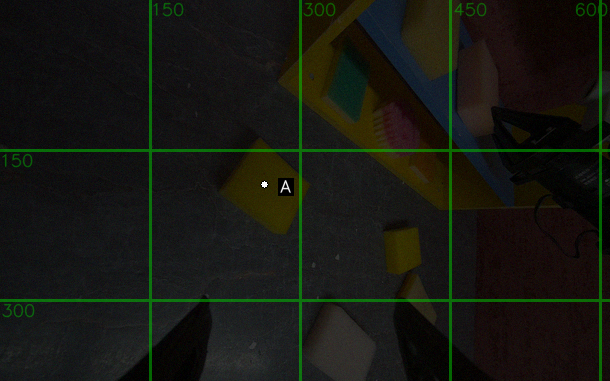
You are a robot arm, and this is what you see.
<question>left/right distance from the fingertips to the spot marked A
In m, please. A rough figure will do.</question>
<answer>0.04 metres to the left</answer>
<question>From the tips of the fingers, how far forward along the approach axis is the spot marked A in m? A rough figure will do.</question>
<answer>0.16 metres</answer>
